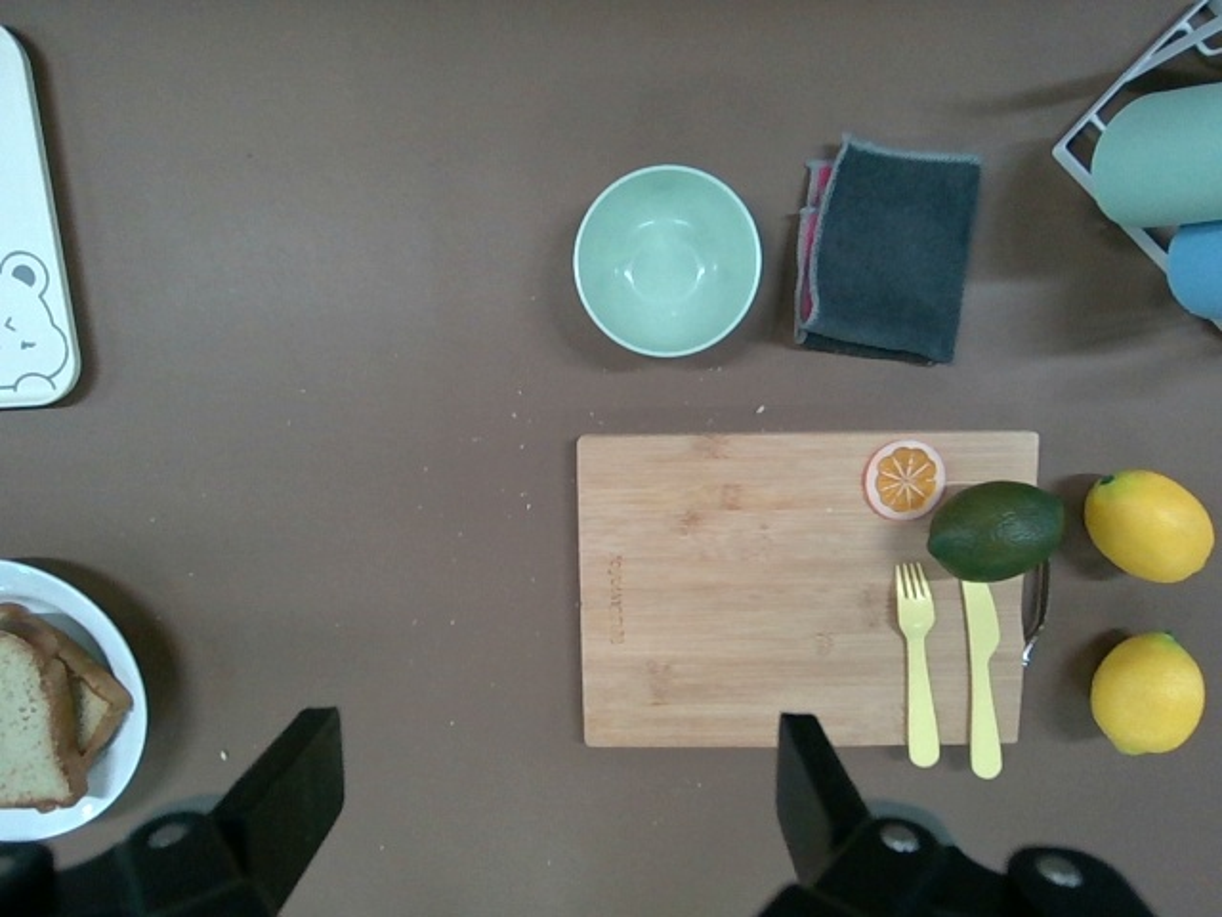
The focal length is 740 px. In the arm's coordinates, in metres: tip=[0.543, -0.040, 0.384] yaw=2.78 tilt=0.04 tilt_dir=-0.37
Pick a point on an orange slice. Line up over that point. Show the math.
Orange slice: at (905, 472)
Going straight down, the gripper lands at: (615, 485)
Error right in the image: about 0.205 m
Error up in the image: about 0.009 m
Image right, in the arm's axes = (cos(yaw), sin(yaw)) = (cos(2.78), sin(2.78)) = (-0.935, 0.354)
Image up, in the arm's axes = (-sin(yaw), cos(yaw)) = (-0.354, -0.935)
Move = error right * image right + error up * image up = 0.205 * (-0.935, 0.354) + 0.009 * (-0.354, -0.935) = (-0.195, 0.064) m
Target = tip + move = (0.543, -0.040) + (-0.195, 0.064) = (0.348, 0.024) m
Distance to move = sqrt((-0.195)^2 + 0.064^2) = 0.205 m
Already lined up (within 0.02 m)? 0.205 >= 0.02, so no
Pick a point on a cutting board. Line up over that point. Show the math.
Cutting board: at (736, 553)
Going straight down, the gripper lands at: (615, 485)
Error right in the image: about 0.086 m
Error up in the image: about -0.050 m
Image right, in the arm's axes = (cos(yaw), sin(yaw)) = (cos(2.78), sin(2.78)) = (-0.935, 0.354)
Image up, in the arm's axes = (-sin(yaw), cos(yaw)) = (-0.354, -0.935)
Move = error right * image right + error up * image up = 0.086 * (-0.935, 0.354) + (-0.050) * (-0.354, -0.935) = (-0.063, 0.077) m
Target = tip + move = (0.543, -0.040) + (-0.063, 0.077) = (0.480, 0.037) m
Distance to move = sqrt((-0.063)^2 + 0.077^2) = 0.099 m
Already lined up (within 0.02 m)? 0.099 >= 0.02, so no
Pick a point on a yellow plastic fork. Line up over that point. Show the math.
Yellow plastic fork: at (913, 600)
Going straight down, the gripper lands at: (615, 485)
Error right in the image: about 0.213 m
Error up in the image: about -0.083 m
Image right, in the arm's axes = (cos(yaw), sin(yaw)) = (cos(2.78), sin(2.78)) = (-0.935, 0.354)
Image up, in the arm's axes = (-sin(yaw), cos(yaw)) = (-0.354, -0.935)
Move = error right * image right + error up * image up = 0.213 * (-0.935, 0.354) + (-0.083) * (-0.354, -0.935) = (-0.170, 0.153) m
Target = tip + move = (0.543, -0.040) + (-0.170, 0.153) = (0.373, 0.113) m
Distance to move = sqrt((-0.170)^2 + 0.153^2) = 0.229 m
Already lined up (within 0.02 m)? 0.229 >= 0.02, so no
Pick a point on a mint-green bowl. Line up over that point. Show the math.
Mint-green bowl: at (669, 258)
Going straight down, the gripper lands at: (615, 485)
Error right in the image: about 0.038 m
Error up in the image: about 0.158 m
Image right, in the arm's axes = (cos(yaw), sin(yaw)) = (cos(2.78), sin(2.78)) = (-0.935, 0.354)
Image up, in the arm's axes = (-sin(yaw), cos(yaw)) = (-0.354, -0.935)
Move = error right * image right + error up * image up = 0.038 * (-0.935, 0.354) + 0.158 * (-0.354, -0.935) = (-0.091, -0.134) m
Target = tip + move = (0.543, -0.040) + (-0.091, -0.134) = (0.452, -0.174) m
Distance to move = sqrt((-0.091)^2 + (-0.134)^2) = 0.162 m
Already lined up (within 0.02 m)? 0.162 >= 0.02, so no
